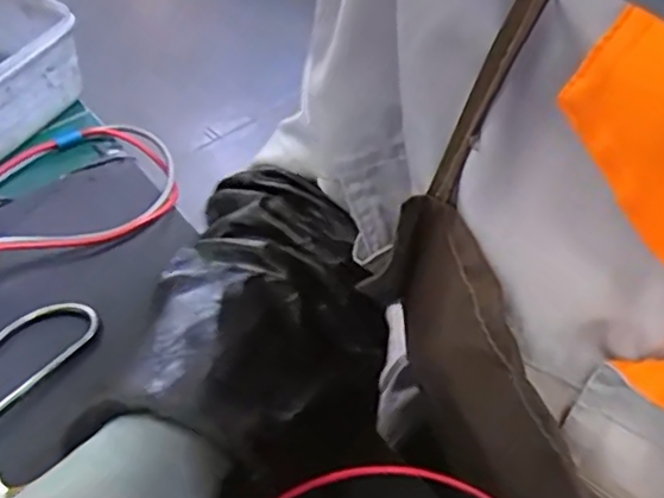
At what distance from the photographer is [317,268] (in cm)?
31.6

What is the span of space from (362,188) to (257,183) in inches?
3.04

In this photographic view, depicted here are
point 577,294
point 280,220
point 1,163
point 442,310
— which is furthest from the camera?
point 1,163

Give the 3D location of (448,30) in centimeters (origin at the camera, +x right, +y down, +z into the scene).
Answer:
(3.3, -6.3, 21.8)

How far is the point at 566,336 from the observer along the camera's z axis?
0.205 metres

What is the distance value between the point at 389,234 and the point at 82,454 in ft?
0.507

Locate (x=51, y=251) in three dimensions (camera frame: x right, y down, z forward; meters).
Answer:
(-0.181, 0.001, 0.447)

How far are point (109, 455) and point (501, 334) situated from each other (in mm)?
121

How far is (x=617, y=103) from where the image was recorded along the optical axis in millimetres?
178

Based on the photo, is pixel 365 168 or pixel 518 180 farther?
pixel 365 168

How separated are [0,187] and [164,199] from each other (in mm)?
124

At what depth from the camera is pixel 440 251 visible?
23.2 centimetres

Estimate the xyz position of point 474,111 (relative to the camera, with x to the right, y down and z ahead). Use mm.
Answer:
(41, -40, 220)

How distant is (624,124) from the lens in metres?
0.178

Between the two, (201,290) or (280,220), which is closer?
(201,290)

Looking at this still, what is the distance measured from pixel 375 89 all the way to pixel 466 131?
0.055 m

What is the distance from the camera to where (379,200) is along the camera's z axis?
29.8 cm

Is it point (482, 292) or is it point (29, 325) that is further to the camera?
point (29, 325)

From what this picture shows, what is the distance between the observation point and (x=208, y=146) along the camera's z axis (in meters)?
1.676

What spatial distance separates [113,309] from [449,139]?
26.6 centimetres

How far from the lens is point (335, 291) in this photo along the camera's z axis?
0.321 m

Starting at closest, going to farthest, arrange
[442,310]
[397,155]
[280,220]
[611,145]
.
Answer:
1. [611,145]
2. [442,310]
3. [397,155]
4. [280,220]

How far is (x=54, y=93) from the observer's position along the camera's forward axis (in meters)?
0.531
